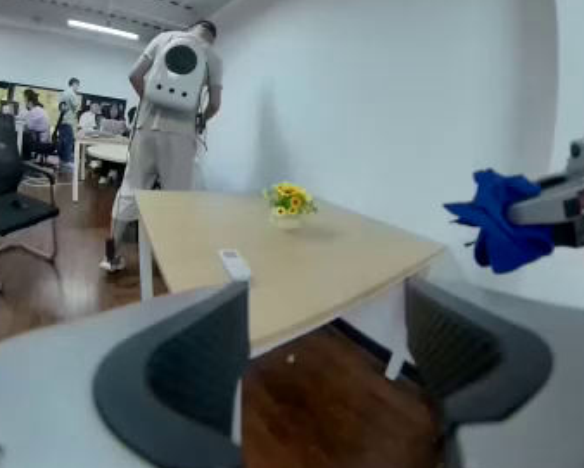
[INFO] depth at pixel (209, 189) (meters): 2.875
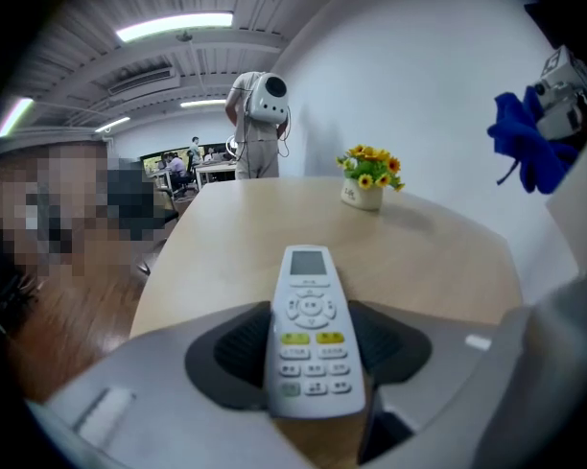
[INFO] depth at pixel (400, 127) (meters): 0.575
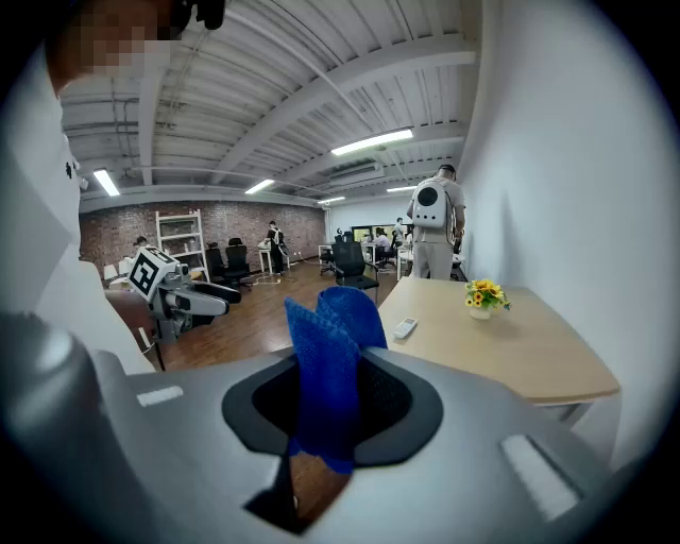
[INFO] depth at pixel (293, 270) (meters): 4.783
